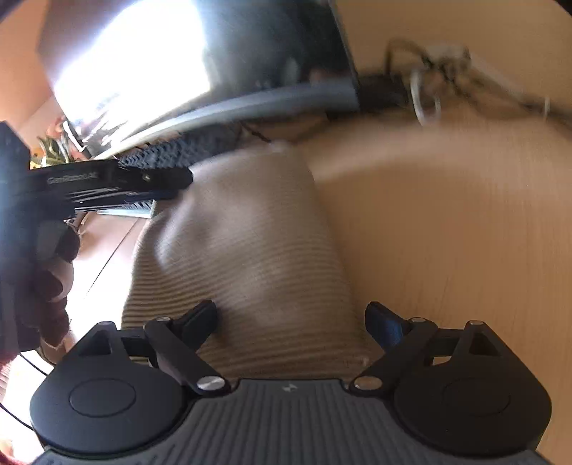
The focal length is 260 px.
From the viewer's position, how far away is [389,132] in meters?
0.284

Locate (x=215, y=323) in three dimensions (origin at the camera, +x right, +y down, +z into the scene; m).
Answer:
(-0.035, 0.037, 0.121)

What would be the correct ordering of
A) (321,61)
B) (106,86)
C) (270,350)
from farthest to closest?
(106,86), (321,61), (270,350)

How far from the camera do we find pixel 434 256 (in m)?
0.179

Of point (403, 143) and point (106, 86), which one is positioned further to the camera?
point (106, 86)

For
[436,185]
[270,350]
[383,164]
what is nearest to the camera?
[270,350]

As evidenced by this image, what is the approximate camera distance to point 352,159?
0.281 m

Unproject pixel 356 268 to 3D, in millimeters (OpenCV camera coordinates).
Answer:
(51, 19, 202)

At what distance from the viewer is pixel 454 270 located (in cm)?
16.6

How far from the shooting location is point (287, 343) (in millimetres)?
112

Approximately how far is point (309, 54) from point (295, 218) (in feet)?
0.424

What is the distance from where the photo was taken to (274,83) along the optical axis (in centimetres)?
20.5

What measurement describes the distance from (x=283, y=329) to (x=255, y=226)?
0.194 feet

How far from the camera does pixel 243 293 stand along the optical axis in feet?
0.423

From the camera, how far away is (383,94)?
11.39 inches

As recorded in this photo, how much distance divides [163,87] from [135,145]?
0.180m

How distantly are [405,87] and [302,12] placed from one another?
18.9cm

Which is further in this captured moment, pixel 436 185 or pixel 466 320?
pixel 436 185

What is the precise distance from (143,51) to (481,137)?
1.301 feet

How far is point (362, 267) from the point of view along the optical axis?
20.1 cm

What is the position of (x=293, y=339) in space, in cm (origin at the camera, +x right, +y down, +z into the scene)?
(0.2, 4.1, 11.3)

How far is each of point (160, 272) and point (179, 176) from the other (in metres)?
0.080

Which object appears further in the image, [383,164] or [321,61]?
[383,164]
